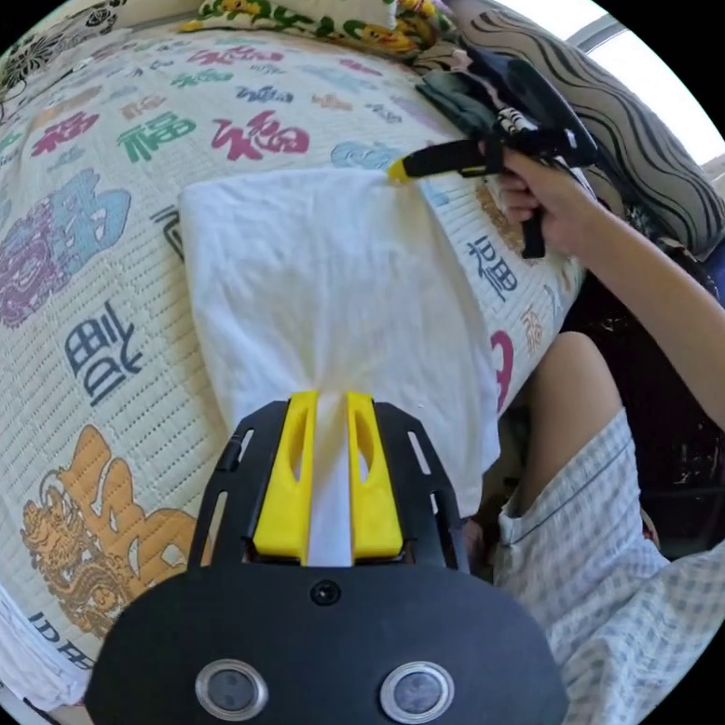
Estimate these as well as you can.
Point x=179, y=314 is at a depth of 184 mm.
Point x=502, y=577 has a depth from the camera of 261 mm.
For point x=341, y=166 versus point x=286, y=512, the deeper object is point x=341, y=166.
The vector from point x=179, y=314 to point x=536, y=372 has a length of 541 mm.
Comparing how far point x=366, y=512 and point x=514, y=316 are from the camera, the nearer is point x=366, y=512.
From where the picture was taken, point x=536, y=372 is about 433 mm away.
